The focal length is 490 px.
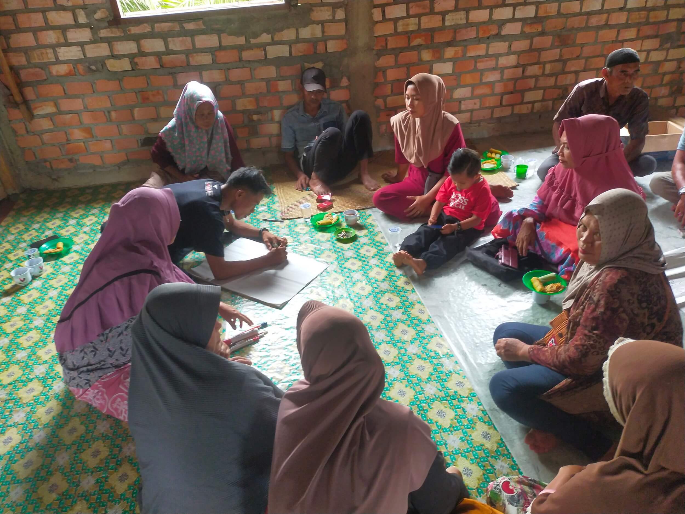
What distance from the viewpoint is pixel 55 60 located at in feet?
12.1

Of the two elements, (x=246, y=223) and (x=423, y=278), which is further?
(x=246, y=223)

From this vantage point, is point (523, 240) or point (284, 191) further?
point (284, 191)

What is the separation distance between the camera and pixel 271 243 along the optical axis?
9.84ft

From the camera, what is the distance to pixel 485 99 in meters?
4.45

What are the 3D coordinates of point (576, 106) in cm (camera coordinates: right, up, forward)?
(165, 106, 345)

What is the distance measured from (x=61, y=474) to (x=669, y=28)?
18.1 ft

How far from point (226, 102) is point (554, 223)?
2.71m

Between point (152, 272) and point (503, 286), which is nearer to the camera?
point (152, 272)

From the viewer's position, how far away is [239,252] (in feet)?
9.96

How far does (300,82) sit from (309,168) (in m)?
0.71

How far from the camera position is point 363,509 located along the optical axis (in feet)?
3.81

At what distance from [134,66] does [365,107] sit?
1.88 m

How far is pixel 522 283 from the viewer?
2721 mm

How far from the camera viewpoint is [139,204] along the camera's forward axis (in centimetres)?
198

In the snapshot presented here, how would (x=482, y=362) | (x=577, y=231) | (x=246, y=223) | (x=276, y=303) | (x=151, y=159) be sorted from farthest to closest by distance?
(x=151, y=159)
(x=246, y=223)
(x=276, y=303)
(x=482, y=362)
(x=577, y=231)

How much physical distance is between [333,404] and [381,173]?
313cm

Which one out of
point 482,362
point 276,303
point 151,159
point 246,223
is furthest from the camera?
point 151,159

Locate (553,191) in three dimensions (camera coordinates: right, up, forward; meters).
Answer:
(1.22, 0.38, 2.85)

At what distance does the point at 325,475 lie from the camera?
3.83 feet

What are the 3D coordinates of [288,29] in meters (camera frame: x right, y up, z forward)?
(-0.42, 1.79, 3.87)

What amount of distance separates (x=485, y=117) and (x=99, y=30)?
329 cm

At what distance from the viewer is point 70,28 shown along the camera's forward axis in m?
3.60
